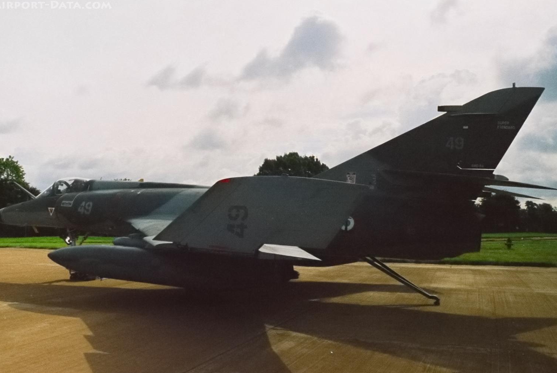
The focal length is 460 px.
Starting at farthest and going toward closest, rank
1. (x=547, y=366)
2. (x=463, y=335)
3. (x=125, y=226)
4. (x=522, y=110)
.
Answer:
(x=125, y=226), (x=522, y=110), (x=463, y=335), (x=547, y=366)

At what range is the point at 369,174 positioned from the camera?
29.1 ft

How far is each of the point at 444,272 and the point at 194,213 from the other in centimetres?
989

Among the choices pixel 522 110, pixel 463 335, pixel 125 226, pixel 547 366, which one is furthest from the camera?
pixel 125 226

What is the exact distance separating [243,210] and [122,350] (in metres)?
2.33

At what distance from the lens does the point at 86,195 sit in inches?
471

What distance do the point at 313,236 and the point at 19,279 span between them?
938 centimetres

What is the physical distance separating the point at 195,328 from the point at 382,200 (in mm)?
4066

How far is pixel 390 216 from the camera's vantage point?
27.9ft

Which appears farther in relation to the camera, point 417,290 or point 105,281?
point 105,281

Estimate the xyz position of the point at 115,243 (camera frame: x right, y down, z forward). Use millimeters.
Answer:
(-3230, 1125, 9109)

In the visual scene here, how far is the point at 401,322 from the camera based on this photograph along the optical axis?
24.3ft

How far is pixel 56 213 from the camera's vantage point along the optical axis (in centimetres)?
1232

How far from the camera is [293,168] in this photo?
84.0 ft

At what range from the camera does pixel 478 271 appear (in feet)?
46.8

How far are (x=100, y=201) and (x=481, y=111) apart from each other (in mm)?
8994

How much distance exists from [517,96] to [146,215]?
8.25 meters

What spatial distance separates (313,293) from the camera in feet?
33.9

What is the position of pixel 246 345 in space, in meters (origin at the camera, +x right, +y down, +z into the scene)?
(-0.42, 2.06, 5.94)

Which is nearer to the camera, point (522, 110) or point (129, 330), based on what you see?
point (129, 330)

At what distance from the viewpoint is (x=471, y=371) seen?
5.03m

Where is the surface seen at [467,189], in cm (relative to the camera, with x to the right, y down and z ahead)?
(340, 6, 827)

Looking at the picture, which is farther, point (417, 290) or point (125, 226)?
point (125, 226)
